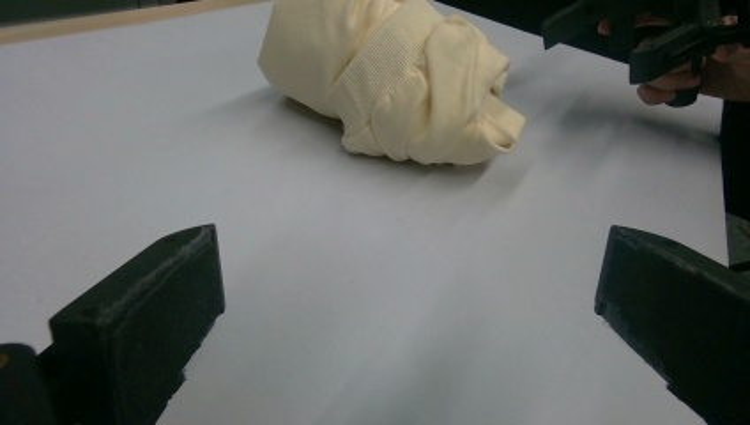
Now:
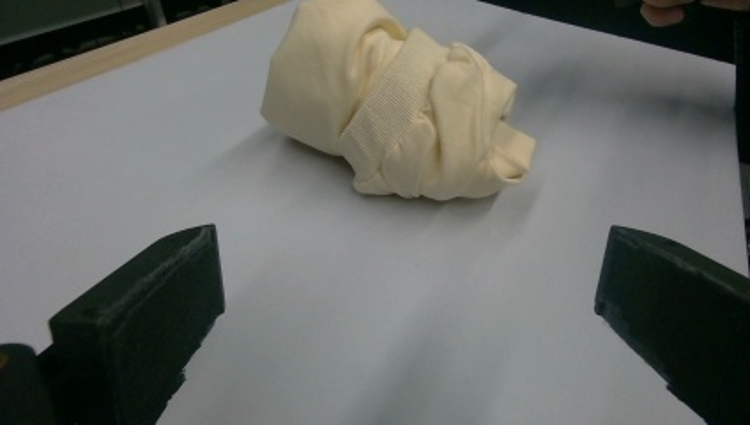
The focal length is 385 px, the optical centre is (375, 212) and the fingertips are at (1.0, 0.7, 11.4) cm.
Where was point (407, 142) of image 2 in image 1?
[398, 94]
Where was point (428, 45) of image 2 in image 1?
[427, 8]
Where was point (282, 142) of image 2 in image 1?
[278, 103]
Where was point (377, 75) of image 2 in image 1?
[376, 27]
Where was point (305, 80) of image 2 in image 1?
[304, 27]
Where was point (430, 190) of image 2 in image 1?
[417, 148]
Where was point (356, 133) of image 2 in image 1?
[349, 82]
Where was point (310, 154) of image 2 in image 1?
[305, 117]
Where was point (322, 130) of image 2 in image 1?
[317, 80]
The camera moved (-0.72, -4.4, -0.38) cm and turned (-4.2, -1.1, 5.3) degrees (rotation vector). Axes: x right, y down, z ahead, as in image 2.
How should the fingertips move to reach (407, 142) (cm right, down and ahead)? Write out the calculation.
Match in image 1: (398, 94)
Lens distortion: small
Corrected for the turn = (398, 94) rotated by (4.2, 1.1, -5.3) degrees = (393, 60)
Shift in y = 60 − 142 = -82 px
Pixels from centre = 60 − 212 = -152 px
Depth = (focal length × move down − pixels from centre × move ahead) / shift = (385 × (-4.4) − (-152) × (-0.38)) / (-82) = (-1694 − 57.76) / (-82) = -1751.76 / (-82) = 21.4 cm
Right of the camera = (x − centre x) × depth / focal length = (407 − 375) × 21.4 / 385 = 1.8 cm
Down from the camera = (y − centre y) × depth / focal length = (142 − 212) × 21.4 / 385 = -3.9 cm
From the fingertips = (right, down, depth) − fingertips = (1.8, -3.9, 21.4) − (1.0, 0.7, 11.4) = (0.8, -4.6, 10.0) cm
If I closed now, would that point be between the fingertips? no
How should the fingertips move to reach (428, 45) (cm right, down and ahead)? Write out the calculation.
Match in image 1: (427, 8)
Lens distortion: small
Corrected for the turn = (427, 8) rotated by (4.2, 1.1, -5.3) degrees = (416, -35)
Shift in y = -35 − 45 = -80 px
Pixels from centre = -35 − 212 = -247 px
Depth = (focal length × move down − pixels from centre × move ahead) / shift = (385 × (-4.4) − (-247) × (-0.38)) / (-80) = (-1694 − 93.86) / (-80) = -1787.86 / (-80) = 22.3 cm
Right of the camera = (x − centre x) × depth / focal length = (428 − 375) × 22.3 / 385 = 3.1 cm
Down from the camera = (y − centre y) × depth / focal length = (45 − 212) × 22.3 / 385 = -9.7 cm
From the fingertips = (right, down, depth) − fingertips = (3.1, -9.7, 22.3) − (1.0, 0.7, 11.4) = (2.1, -10.4, 10.9) cm
If I closed now, would that point be between the fingertips? no
